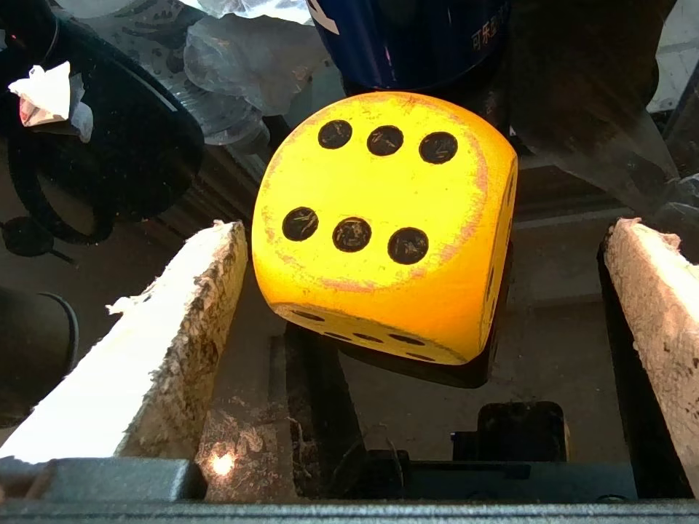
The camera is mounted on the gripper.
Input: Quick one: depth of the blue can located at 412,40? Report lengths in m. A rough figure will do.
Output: The z-distance from the camera to the blue can located at 412,40 is 0.14 m.
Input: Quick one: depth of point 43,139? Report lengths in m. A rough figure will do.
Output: The z-distance from the camera to point 43,139 is 0.22 m.
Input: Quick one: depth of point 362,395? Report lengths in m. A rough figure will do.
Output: The z-distance from the camera to point 362,395 is 0.13 m.
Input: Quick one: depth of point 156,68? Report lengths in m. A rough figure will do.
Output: The z-distance from the camera to point 156,68 is 0.23 m.
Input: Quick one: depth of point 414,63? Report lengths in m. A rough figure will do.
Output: The z-distance from the camera to point 414,63 is 0.15 m.
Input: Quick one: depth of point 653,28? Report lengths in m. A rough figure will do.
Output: The z-distance from the camera to point 653,28 is 0.15 m.
